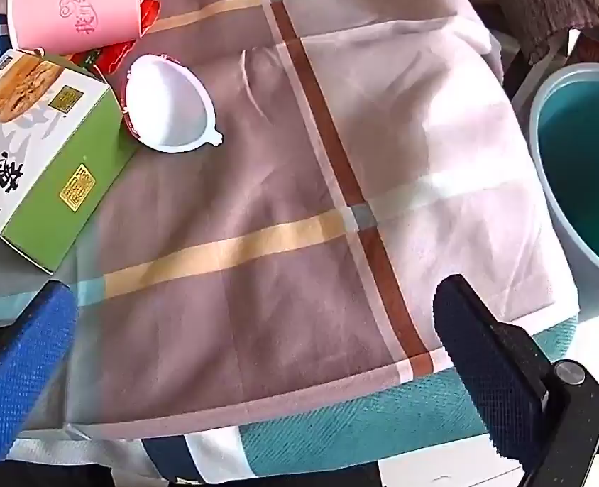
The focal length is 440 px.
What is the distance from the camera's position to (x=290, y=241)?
0.723ft

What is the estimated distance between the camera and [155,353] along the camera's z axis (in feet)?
0.64

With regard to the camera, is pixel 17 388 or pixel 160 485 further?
pixel 160 485

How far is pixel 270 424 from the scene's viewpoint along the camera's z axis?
185mm

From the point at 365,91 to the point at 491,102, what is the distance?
0.08m

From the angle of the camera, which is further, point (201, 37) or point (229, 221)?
point (201, 37)

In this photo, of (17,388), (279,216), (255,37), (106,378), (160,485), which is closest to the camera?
(17,388)

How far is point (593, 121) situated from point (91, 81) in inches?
18.69

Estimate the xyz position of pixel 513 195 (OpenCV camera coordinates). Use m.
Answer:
(0.117, -0.021, 0.217)

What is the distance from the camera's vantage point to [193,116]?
0.798 feet

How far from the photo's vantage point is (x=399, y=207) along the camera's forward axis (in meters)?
0.22

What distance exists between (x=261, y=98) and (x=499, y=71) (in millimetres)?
191

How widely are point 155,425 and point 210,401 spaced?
27mm

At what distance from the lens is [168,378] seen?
18.8 cm

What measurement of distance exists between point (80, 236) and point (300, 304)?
0.432 feet

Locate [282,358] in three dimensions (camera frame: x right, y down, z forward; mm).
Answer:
(-7, 52, 191)

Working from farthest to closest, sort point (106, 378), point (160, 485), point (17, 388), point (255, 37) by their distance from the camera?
point (160, 485)
point (255, 37)
point (106, 378)
point (17, 388)

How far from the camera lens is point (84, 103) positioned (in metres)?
0.19

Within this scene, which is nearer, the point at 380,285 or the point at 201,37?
the point at 380,285

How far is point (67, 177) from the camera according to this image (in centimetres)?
19.6

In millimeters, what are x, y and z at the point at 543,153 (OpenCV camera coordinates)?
(289, -91, 450)

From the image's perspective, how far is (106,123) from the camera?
0.21 meters

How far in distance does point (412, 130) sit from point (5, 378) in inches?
8.47
